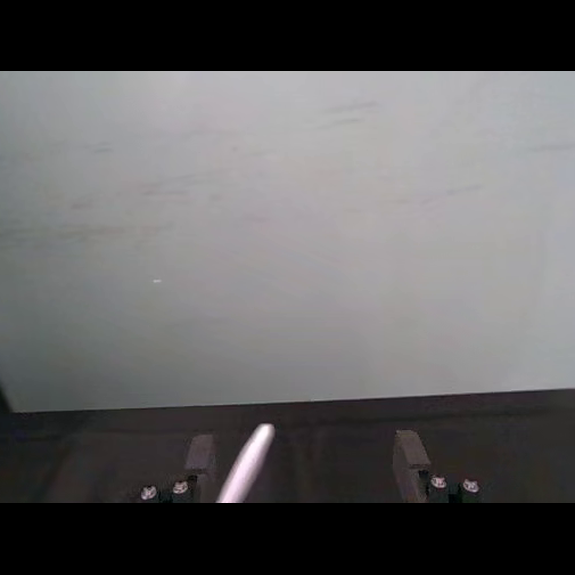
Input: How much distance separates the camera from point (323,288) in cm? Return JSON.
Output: {"value_cm": 79.3}
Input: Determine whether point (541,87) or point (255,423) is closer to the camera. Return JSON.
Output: {"value": "point (255,423)"}
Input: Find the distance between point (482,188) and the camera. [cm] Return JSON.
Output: {"value_cm": 70.1}
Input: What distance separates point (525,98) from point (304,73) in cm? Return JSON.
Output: {"value_cm": 31.6}
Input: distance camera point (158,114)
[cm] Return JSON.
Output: {"value_cm": 68.2}
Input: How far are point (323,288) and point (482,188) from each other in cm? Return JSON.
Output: {"value_cm": 29.8}
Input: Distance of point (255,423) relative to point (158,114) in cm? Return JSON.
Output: {"value_cm": 48.5}
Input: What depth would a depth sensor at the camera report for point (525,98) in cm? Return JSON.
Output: {"value_cm": 64.0}
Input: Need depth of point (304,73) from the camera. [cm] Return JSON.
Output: {"value_cm": 64.4}
